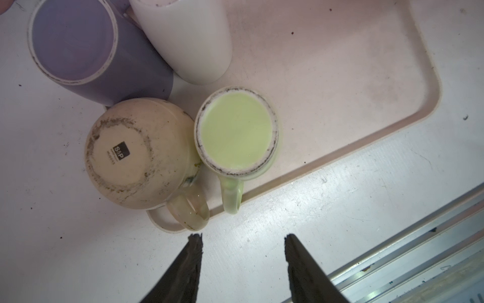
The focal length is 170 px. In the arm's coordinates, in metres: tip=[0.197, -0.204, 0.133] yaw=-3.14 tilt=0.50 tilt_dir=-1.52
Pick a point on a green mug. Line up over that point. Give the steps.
Green mug: at (236, 121)
Where the gripper would land: (244, 194)
Error right in the image ≈ -0.005 m
Error up in the image ≈ 0.069 m
Image right, in the arm's axes = (cos(yaw), sin(yaw)) = (cos(-3.14), sin(-3.14)) = (-1.000, -0.002)
Image up, in the arm's axes = (-sin(yaw), cos(yaw)) = (0.002, -1.000)
Move = error right × image right + error up × image up = -0.005 × (-1.000, -0.002) + 0.069 × (0.002, -1.000) = (0.005, -0.069) m
Goal = tip + move = (0.197, -0.204) + (0.005, -0.069) = (0.202, -0.273) m
Length of the move = √(0.005² + (-0.069)²) = 0.069 m
Lined up before moving (within 0.02 m)? 0.069 ≥ 0.02, so no
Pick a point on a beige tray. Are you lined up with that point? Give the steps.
Beige tray: at (345, 76)
Where the gripper would land: (244, 194)
Error right in the image ≈ 0.126 m
Error up in the image ≈ 0.139 m
Image right, in the arm's axes = (cos(yaw), sin(yaw)) = (cos(-3.14), sin(-3.14)) = (-1.000, -0.002)
Image up, in the arm's axes = (-sin(yaw), cos(yaw)) = (0.002, -1.000)
Move = error right × image right + error up × image up = 0.126 × (-1.000, -0.002) + 0.139 × (0.002, -1.000) = (-0.126, -0.139) m
Goal = tip + move = (0.197, -0.204) + (-0.126, -0.139) = (0.071, -0.343) m
Length of the move = √((-0.126)² + (-0.139)²) = 0.188 m
Lined up (within 0.02 m)? 0.188 ≥ 0.02, so no
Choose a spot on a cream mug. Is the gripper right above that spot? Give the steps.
Cream mug: at (142, 158)
Where the gripper would land: (244, 194)
Error right in the image ≈ -0.078 m
Error up in the image ≈ 0.045 m
Image right, in the arm's axes = (cos(yaw), sin(yaw)) = (cos(-3.14), sin(-3.14)) = (-1.000, -0.002)
Image up, in the arm's axes = (-sin(yaw), cos(yaw)) = (0.002, -1.000)
Move = error right × image right + error up × image up = -0.078 × (-1.000, -0.002) + 0.045 × (0.002, -1.000) = (0.078, -0.045) m
Goal = tip + move = (0.197, -0.204) + (0.078, -0.045) = (0.275, -0.249) m
Length of the move = √(0.078² + (-0.045)²) = 0.090 m
Lined up (within 0.02 m)? 0.090 ≥ 0.02, so no
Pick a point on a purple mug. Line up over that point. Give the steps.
Purple mug: at (91, 51)
Where the gripper would land: (244, 194)
Error right in the image ≈ -0.120 m
Error up in the image ≈ 0.124 m
Image right, in the arm's axes = (cos(yaw), sin(yaw)) = (cos(-3.14), sin(-3.14)) = (-1.000, -0.002)
Image up, in the arm's axes = (-sin(yaw), cos(yaw)) = (0.002, -1.000)
Move = error right × image right + error up × image up = -0.120 × (-1.000, -0.002) + 0.124 × (0.002, -1.000) = (0.120, -0.124) m
Goal = tip + move = (0.197, -0.204) + (0.120, -0.124) = (0.317, -0.328) m
Length of the move = √(0.120² + (-0.124)²) = 0.173 m
Lined up before moving (within 0.02 m)? 0.173 ≥ 0.02, so no
